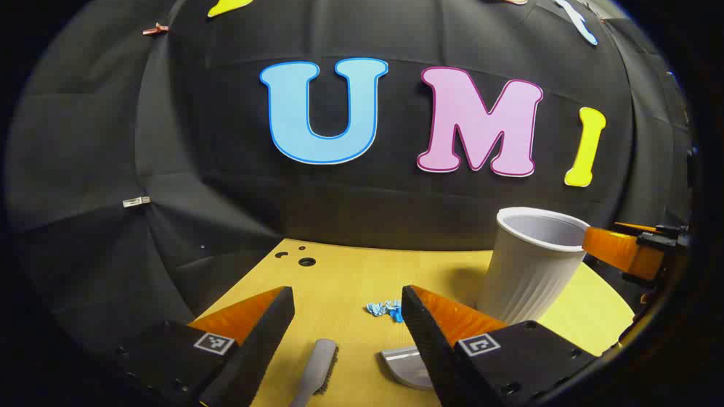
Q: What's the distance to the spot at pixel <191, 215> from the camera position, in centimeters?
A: approximately 63.3 centimeters
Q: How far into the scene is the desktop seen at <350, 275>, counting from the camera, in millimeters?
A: approximately 602 millimeters
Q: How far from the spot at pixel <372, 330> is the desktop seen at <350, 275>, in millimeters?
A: approximately 211 millimeters
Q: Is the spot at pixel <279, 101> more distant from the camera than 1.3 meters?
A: no
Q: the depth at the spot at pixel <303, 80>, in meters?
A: approximately 0.504 meters
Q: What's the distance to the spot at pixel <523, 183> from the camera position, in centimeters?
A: approximately 57.8 centimeters
